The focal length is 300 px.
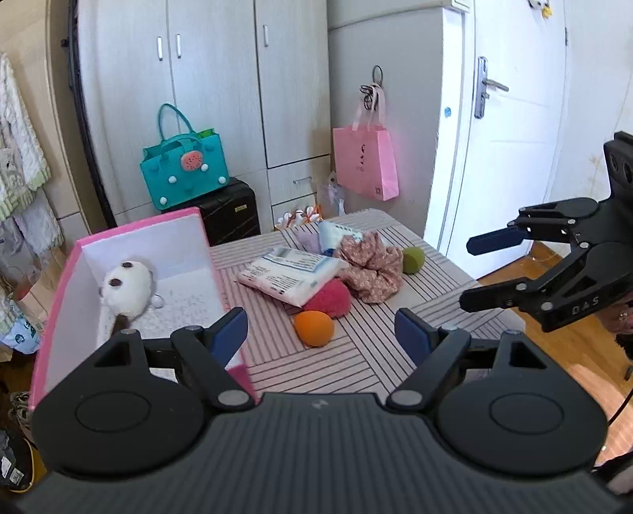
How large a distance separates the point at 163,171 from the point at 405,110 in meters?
0.842

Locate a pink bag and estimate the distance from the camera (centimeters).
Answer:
(366, 165), 108.2 centimeters

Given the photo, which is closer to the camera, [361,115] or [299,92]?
[361,115]

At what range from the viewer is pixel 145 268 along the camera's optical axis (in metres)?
0.373

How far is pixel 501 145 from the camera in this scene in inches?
37.37

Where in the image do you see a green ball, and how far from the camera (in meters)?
[413, 259], 0.422 meters

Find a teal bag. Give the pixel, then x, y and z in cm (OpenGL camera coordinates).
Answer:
(186,169), at (-44.1, 24.9, -89.8)

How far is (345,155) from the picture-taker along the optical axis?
1182mm

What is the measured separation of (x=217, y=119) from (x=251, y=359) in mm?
1020

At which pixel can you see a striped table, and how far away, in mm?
(356,355), 320 mm

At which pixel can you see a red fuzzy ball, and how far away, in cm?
(330,298), 35.4 cm

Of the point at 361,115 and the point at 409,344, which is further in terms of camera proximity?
the point at 361,115

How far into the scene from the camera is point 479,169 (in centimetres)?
95.9

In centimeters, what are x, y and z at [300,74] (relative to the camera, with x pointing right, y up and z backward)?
(-7.9, 74.2, -113.7)

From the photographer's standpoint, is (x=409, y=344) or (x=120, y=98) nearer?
(x=409, y=344)

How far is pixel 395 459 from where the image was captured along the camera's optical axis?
0.039 metres

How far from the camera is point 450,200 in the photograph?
977mm

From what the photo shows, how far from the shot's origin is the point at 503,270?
4.610 feet

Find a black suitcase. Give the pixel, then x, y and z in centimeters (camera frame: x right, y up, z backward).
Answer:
(233, 209), at (-30.8, 12.5, -103.8)

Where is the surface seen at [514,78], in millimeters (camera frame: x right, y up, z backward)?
(745, 630, -808)

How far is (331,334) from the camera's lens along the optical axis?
1.078 ft

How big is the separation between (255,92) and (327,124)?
0.398m

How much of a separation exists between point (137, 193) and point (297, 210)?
0.779 metres
